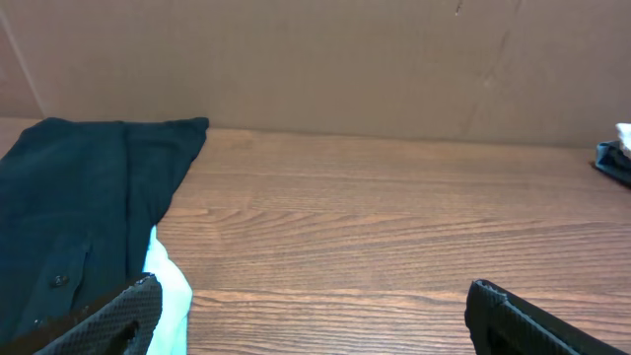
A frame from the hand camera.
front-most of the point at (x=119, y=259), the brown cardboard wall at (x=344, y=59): point at (x=119, y=259)
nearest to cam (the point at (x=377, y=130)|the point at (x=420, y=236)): point at (x=420, y=236)
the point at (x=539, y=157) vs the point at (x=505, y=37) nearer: point at (x=505, y=37)
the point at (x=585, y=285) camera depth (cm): 34
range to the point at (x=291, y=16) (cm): 50
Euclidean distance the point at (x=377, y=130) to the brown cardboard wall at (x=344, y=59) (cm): 16
